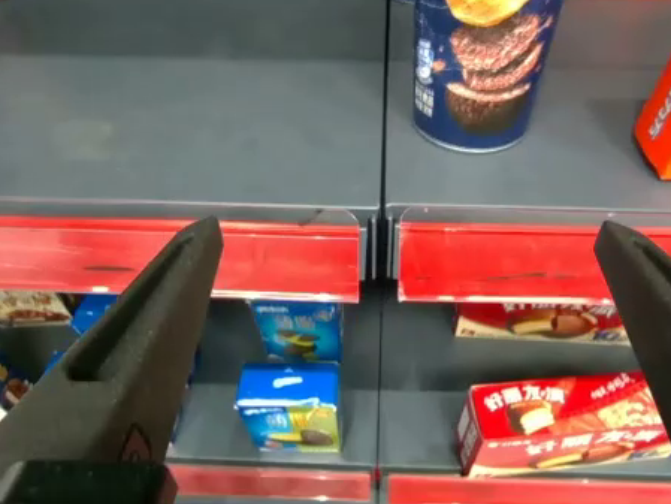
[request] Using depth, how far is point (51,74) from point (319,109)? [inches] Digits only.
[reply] 7.1
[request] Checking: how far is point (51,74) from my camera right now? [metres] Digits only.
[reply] 0.327
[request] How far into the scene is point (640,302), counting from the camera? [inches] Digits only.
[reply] 3.9
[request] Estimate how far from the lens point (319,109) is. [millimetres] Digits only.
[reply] 288
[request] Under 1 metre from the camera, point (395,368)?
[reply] yes
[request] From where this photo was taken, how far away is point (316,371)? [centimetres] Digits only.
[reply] 46.9
